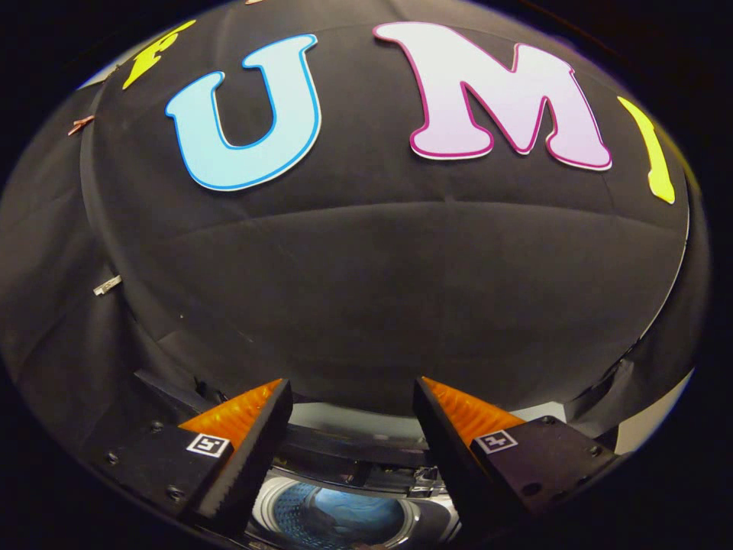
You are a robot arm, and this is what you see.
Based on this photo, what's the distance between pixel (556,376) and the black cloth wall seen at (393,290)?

22.0 inches.

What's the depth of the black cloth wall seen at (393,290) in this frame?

16.9 inches.

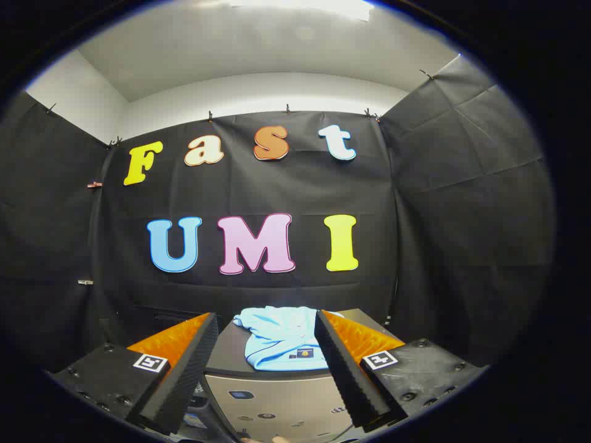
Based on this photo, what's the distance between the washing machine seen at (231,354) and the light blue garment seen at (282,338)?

4.6 inches.

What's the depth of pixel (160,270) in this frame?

33.1 inches.

